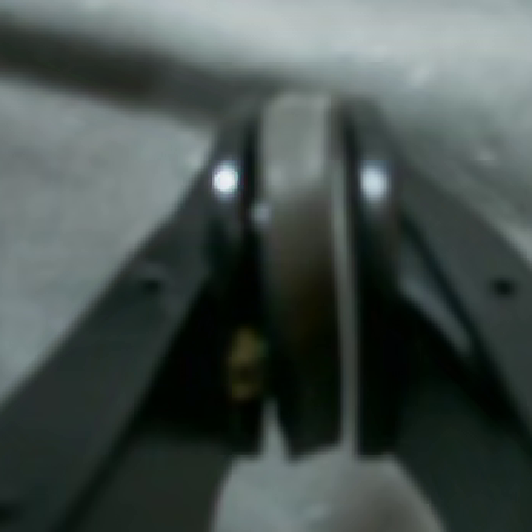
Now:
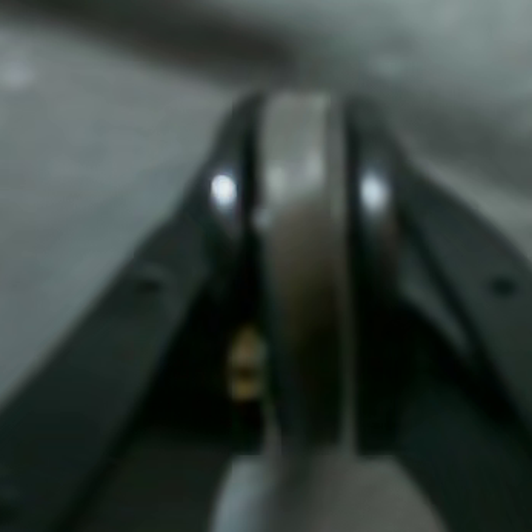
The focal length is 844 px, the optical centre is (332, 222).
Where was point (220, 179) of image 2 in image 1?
on the gripper
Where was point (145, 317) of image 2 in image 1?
on the gripper
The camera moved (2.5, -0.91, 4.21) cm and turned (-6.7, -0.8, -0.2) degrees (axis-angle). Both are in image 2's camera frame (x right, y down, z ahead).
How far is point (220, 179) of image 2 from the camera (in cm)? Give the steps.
In image 1: it moves with the camera, so can't triangulate
Depth ≈ 9.9 cm
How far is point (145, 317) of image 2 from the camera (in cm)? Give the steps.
In image 1: it moves with the camera, so can't triangulate
Depth ≈ 8.0 cm
